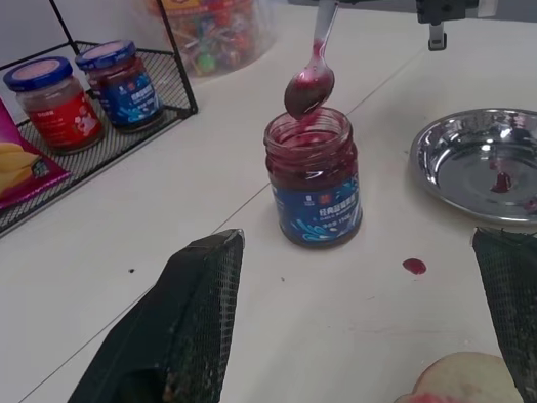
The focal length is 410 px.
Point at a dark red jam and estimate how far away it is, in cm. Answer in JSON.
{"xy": [311, 151], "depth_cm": 23.0}
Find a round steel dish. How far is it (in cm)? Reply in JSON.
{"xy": [508, 166], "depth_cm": 31.5}
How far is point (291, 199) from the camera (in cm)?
24.9
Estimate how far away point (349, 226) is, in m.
0.27
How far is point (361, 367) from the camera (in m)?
0.21
